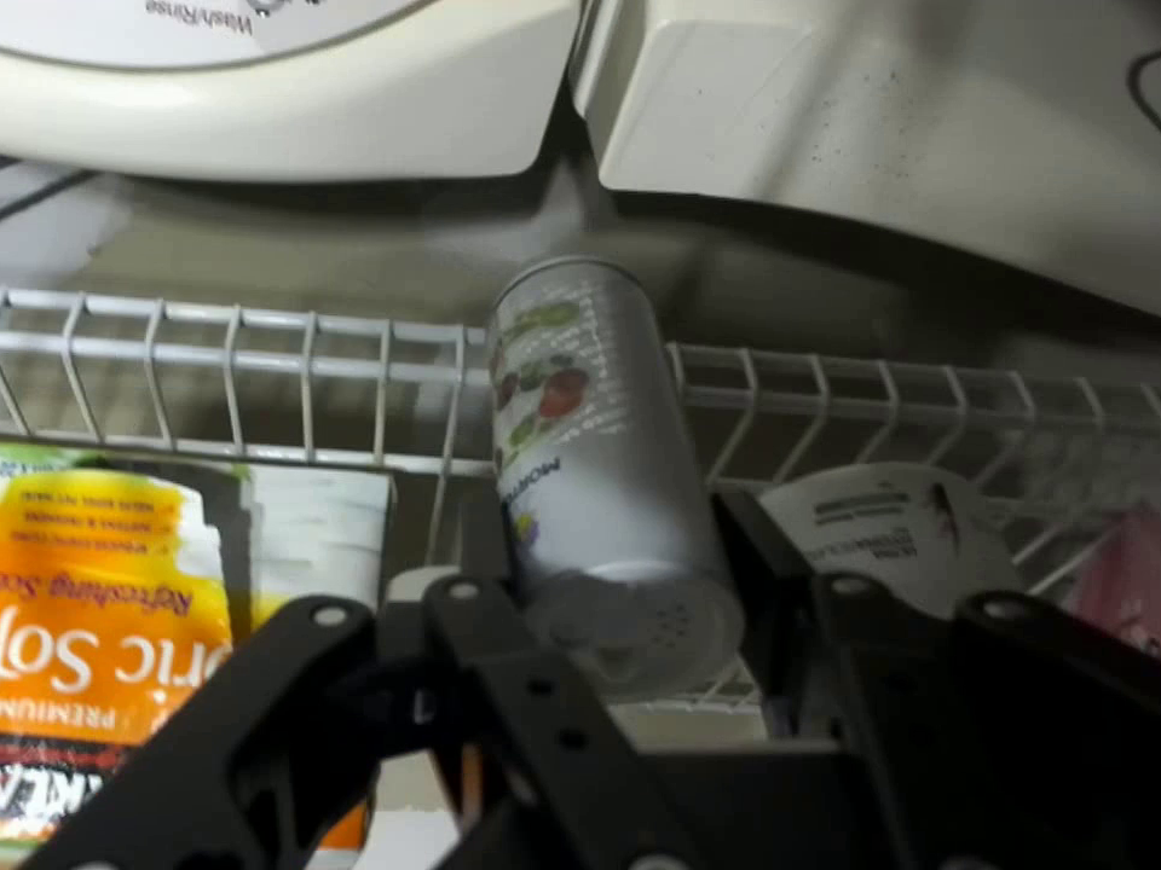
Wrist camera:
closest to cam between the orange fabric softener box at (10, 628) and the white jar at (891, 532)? The orange fabric softener box
